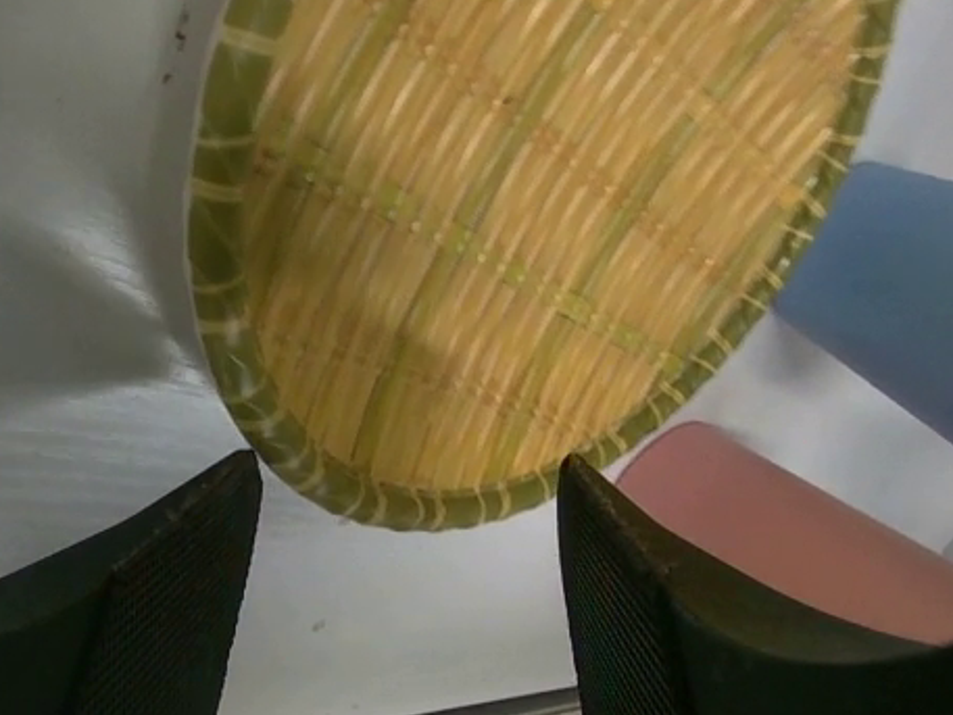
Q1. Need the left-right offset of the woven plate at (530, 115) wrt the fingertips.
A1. Right by 2.4 centimetres.

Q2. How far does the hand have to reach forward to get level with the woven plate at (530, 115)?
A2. About 5.4 centimetres.

